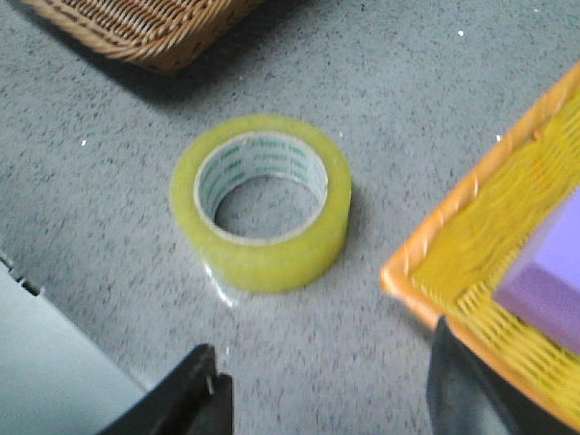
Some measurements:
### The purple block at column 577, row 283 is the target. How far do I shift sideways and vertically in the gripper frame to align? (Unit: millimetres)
right by 124 millimetres, down by 39 millimetres

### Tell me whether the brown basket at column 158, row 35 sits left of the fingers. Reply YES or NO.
YES

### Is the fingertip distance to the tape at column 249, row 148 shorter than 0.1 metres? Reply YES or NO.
NO

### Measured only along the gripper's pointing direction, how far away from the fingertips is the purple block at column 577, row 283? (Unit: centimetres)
roughly 13.3 centimetres

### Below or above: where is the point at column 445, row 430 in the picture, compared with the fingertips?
below

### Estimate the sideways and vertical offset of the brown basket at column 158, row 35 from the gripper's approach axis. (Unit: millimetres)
left by 110 millimetres, up by 76 millimetres

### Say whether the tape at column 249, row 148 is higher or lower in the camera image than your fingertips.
higher

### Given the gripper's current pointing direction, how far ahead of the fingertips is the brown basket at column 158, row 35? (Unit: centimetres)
roughly 26.9 centimetres

